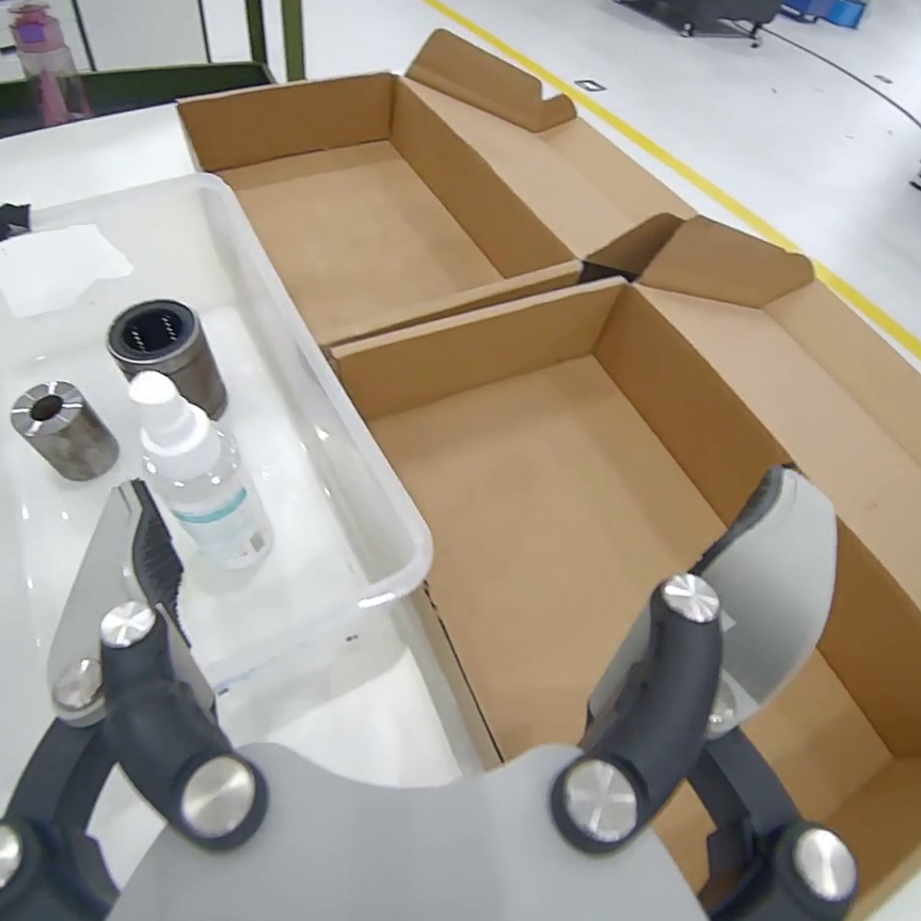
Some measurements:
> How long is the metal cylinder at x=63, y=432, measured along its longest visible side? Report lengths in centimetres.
About 6.2 cm.
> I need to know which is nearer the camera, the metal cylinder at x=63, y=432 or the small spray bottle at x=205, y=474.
The small spray bottle.
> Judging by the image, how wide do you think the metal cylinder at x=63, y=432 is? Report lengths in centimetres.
About 3.8 cm.
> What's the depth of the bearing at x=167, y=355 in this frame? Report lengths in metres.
About 0.279 m.
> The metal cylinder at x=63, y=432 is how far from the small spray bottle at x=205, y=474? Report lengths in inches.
About 5.0 in.
